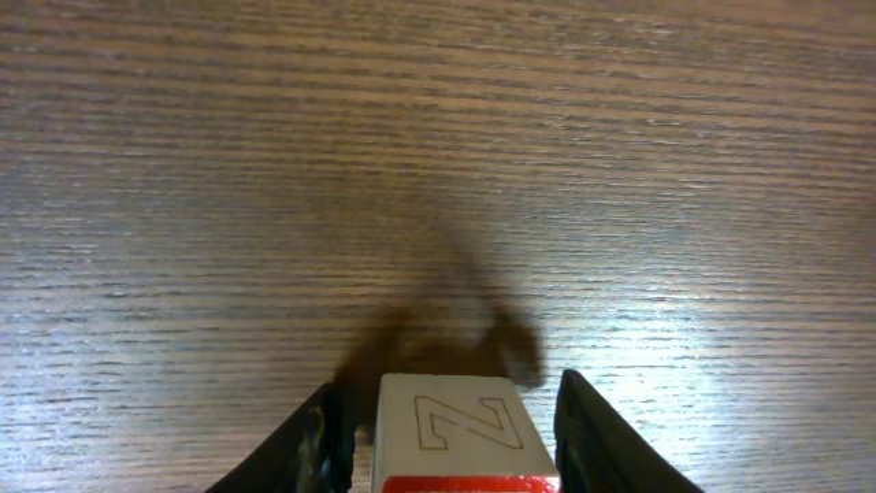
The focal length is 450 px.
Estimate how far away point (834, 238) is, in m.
0.103
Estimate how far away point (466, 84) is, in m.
0.084
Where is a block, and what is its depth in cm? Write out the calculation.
Pixel: (457, 440)
Endpoints: (377, 433), (537, 433)
Size in the image = 537 - 377 = 160 px
Real size ≈ 2.9 cm
Depth = focal length × real size / size in the image = 450 × 2.9 / 160 = 8.2 cm
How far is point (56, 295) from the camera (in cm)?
8.5
